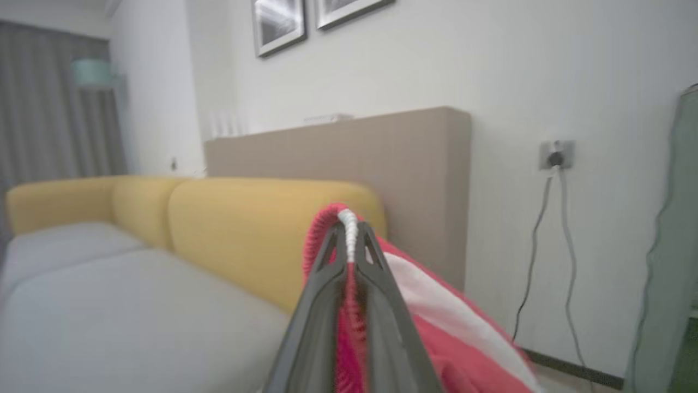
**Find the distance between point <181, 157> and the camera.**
Approx. 186.6 centimetres.

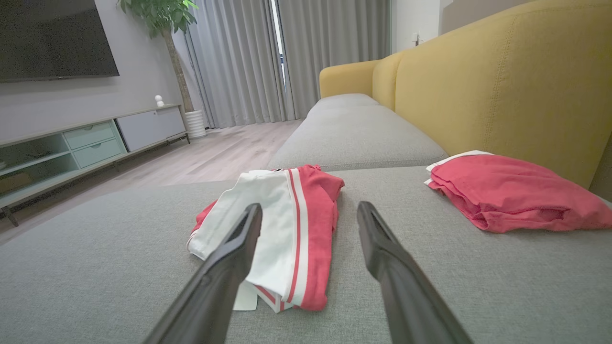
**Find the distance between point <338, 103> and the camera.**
Approx. 184.8 centimetres.

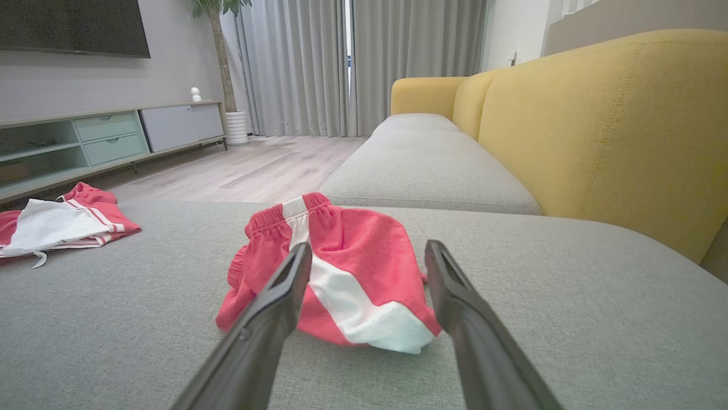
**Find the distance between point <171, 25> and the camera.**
Approx. 254.3 centimetres.

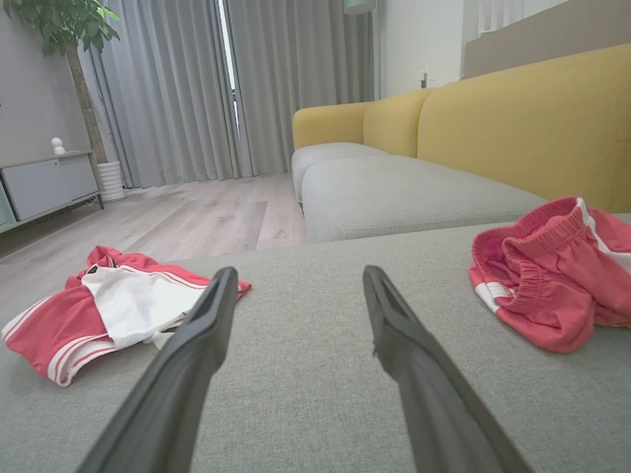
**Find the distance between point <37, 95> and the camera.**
Approx. 244.3 centimetres.

